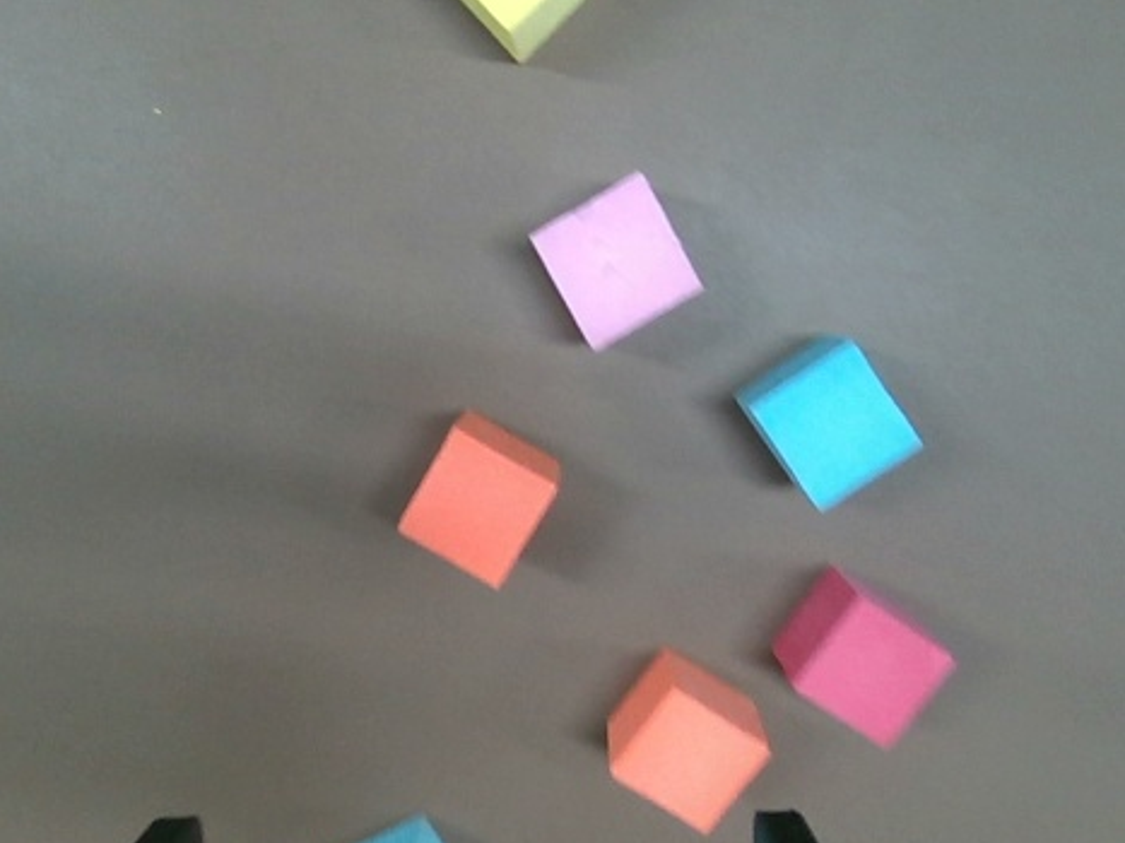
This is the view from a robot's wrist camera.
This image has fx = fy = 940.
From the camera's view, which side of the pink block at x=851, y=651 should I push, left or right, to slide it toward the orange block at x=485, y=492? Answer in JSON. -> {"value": "right"}
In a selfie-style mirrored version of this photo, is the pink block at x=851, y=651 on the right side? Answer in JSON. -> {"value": "no"}
